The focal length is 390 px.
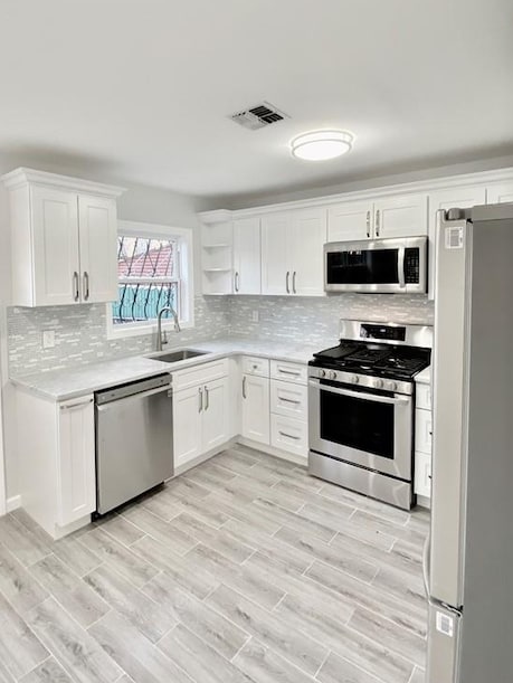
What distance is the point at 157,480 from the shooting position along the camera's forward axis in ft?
10.1

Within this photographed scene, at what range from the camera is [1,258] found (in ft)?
8.43

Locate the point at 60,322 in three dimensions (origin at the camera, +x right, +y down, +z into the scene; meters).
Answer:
(-1.54, -0.17, 2.97)

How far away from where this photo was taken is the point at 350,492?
3239 mm

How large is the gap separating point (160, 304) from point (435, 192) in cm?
265

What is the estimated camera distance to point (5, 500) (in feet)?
9.29

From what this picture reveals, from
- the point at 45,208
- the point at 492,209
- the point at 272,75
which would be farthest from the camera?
the point at 45,208

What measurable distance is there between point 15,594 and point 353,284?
2.98 meters

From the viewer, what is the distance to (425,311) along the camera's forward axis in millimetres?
3380

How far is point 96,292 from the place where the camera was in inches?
113

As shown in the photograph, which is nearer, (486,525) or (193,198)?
(486,525)

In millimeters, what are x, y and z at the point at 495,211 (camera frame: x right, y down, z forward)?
(610, -341, 1008)

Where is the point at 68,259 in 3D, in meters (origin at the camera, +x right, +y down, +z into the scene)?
(-1.35, -0.60, 2.66)

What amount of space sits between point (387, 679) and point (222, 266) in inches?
132

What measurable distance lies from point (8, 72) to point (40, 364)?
79.2 inches

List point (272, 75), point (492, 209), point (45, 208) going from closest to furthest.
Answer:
point (492, 209)
point (272, 75)
point (45, 208)

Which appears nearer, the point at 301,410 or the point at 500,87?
the point at 500,87

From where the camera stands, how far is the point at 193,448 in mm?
3411

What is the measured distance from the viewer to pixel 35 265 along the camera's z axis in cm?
249

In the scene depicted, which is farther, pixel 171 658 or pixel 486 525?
pixel 171 658

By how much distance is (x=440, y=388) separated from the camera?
1.13m

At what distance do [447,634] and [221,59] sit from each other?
207cm

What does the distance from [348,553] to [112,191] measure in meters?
2.92
